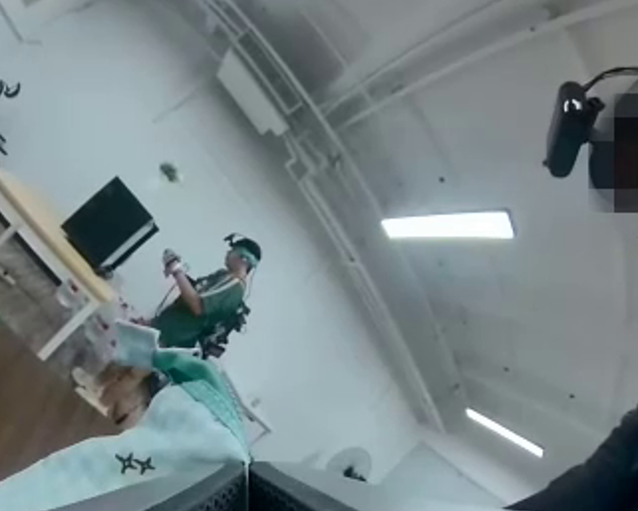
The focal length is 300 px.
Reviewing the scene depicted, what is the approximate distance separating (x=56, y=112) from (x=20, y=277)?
6.121 feet

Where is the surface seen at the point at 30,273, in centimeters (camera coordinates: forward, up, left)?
(203.6, -4.7, 268.3)

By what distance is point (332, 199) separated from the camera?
3884 mm

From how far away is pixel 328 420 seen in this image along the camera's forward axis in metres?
4.088

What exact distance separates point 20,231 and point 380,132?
3.984 meters

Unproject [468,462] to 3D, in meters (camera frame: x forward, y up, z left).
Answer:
(4.122, -3.152, -2.601)

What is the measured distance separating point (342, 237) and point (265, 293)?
1.122 m

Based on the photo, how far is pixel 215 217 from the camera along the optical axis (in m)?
3.308

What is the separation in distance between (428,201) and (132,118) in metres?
3.378

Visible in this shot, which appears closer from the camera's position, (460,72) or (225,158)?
(460,72)

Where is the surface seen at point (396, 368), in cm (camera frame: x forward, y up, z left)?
(474.2, -178.6, -131.3)

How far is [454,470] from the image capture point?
4109 millimetres

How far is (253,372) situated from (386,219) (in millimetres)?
2357

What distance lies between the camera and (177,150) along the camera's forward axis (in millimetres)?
3092

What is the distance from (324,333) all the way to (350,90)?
9.384ft

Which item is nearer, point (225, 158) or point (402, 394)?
point (225, 158)

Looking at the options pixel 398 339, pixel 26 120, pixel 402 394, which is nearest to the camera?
pixel 26 120

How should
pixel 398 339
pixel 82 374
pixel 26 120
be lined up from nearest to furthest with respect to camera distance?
pixel 82 374
pixel 26 120
pixel 398 339

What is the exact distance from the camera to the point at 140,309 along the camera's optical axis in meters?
2.843

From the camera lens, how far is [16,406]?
308 mm

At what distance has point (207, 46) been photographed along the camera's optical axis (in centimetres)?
322.7

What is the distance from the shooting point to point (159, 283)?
296.9 cm

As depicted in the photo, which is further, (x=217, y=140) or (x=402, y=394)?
(x=402, y=394)
